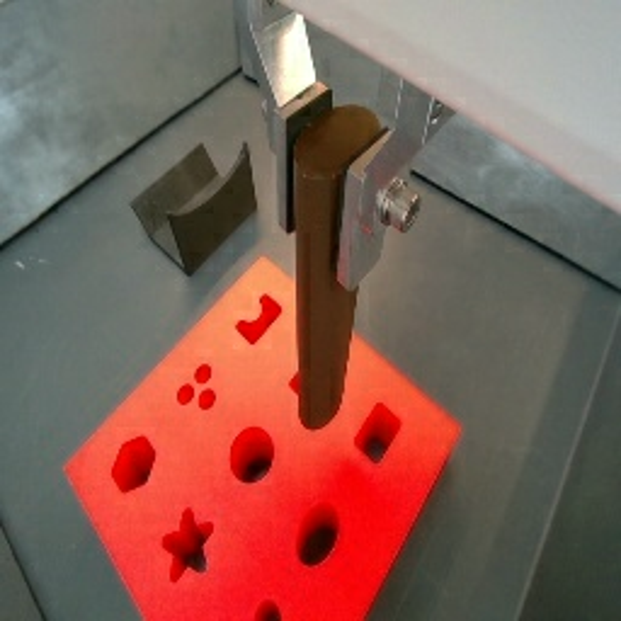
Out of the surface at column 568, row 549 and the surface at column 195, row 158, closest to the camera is the surface at column 568, row 549.
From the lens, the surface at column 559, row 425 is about 13.7 in away.
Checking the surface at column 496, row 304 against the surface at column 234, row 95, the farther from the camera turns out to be the surface at column 234, row 95.
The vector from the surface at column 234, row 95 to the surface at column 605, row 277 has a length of 22.3 in.
